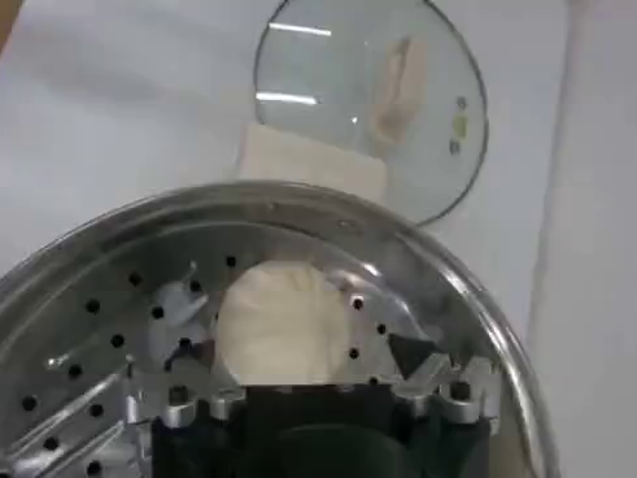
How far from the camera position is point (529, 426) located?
21.6 centimetres

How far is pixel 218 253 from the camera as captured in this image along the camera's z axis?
0.786 ft

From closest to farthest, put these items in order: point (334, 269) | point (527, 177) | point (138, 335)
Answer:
point (138, 335) < point (334, 269) < point (527, 177)

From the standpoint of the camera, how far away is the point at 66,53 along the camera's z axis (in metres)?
0.36

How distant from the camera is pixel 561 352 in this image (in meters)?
0.48

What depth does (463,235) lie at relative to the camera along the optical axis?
0.49 m

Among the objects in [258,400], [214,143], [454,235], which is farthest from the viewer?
[454,235]

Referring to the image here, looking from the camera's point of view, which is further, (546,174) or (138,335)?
(546,174)

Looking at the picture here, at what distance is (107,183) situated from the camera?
0.35 metres

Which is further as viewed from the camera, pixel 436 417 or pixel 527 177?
pixel 527 177

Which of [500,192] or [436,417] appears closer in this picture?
[436,417]

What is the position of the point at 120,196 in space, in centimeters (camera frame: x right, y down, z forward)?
(-17.4, -3.7, 35.6)

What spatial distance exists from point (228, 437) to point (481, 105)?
50.1 centimetres

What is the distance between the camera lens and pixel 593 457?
0.49 meters

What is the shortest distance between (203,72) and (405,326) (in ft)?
1.00

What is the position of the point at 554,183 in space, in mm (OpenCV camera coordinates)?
(288, -67, 542)

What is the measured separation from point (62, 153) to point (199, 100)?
0.13 meters

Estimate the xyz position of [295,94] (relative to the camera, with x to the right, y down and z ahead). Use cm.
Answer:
(-2.5, -14.7, 43.1)

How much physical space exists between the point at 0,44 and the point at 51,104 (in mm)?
876

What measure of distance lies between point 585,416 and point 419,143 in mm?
354

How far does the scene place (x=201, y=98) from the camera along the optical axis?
1.298ft

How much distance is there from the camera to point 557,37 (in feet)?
1.93

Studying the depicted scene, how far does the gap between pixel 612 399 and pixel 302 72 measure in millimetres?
504
